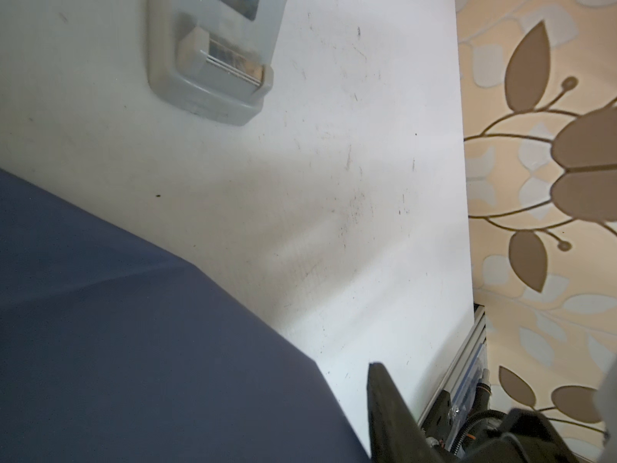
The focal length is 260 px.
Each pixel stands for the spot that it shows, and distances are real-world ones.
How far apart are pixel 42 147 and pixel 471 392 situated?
635mm

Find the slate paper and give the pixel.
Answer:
(102,320)

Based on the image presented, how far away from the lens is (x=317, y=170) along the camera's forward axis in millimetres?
203

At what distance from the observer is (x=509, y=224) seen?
43.9cm

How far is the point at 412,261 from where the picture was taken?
0.307 m

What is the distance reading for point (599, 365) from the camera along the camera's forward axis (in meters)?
0.396

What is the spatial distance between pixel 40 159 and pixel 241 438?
0.126m

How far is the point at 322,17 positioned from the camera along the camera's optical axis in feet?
0.653

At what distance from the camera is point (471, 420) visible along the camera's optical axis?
0.421 metres

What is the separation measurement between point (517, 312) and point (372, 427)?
55.7 centimetres

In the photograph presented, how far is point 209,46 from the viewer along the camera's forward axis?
0.109 meters

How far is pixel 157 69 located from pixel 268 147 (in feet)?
0.226

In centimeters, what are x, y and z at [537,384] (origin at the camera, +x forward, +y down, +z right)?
(48.1, 29.0, 46.3)

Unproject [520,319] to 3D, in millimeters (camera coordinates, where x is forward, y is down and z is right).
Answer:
(473, 162, 417)

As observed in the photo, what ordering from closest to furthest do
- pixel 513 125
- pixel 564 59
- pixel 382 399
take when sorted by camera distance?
1. pixel 382 399
2. pixel 564 59
3. pixel 513 125

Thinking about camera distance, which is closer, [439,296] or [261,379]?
[261,379]

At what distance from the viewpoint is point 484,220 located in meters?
0.468

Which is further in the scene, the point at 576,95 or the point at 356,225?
the point at 576,95
